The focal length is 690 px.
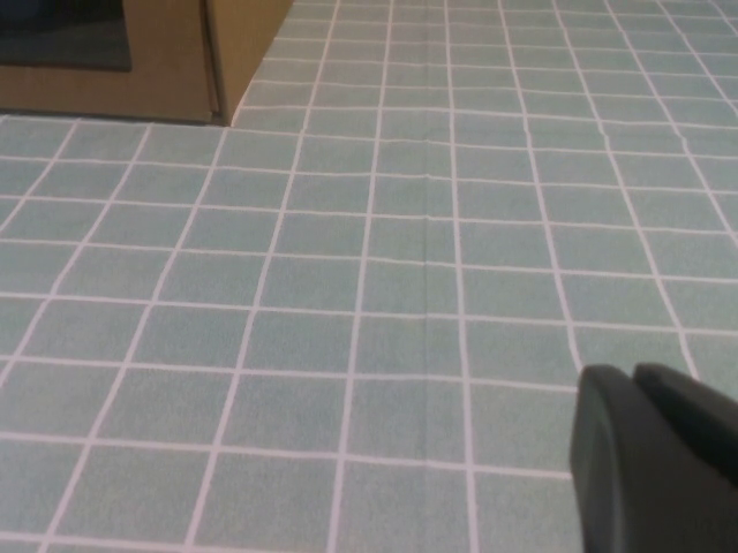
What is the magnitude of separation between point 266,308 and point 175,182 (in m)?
0.12

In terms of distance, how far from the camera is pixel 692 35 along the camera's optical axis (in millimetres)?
577

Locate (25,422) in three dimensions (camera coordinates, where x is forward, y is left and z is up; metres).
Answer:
(0.275, 0.131, -0.054)

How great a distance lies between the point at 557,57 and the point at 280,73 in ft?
0.70

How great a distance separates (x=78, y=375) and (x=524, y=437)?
0.603 feet

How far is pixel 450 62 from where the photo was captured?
530mm

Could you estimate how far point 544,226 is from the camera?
14.79 inches

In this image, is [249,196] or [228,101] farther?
[228,101]

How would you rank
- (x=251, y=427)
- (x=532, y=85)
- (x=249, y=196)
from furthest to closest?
1. (x=532, y=85)
2. (x=249, y=196)
3. (x=251, y=427)

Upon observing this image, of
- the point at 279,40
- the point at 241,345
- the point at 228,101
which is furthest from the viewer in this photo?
the point at 279,40

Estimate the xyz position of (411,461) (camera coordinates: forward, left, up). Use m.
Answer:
(0.263, -0.019, -0.067)

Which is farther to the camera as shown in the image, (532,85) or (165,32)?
(532,85)

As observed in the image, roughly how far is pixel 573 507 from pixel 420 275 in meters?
0.13

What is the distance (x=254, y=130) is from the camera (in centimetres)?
44.9

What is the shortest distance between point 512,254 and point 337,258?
0.09m

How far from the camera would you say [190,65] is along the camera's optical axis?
1.383 feet

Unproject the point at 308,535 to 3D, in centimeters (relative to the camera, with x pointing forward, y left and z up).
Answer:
(24.0, 1.8, -8.6)

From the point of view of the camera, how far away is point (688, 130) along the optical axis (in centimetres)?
45.6

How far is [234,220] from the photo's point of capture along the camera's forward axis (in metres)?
0.38

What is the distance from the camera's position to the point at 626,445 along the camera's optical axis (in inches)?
2.90

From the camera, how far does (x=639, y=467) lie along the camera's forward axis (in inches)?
2.54

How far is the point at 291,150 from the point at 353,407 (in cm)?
20.5

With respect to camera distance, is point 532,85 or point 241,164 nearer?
point 241,164
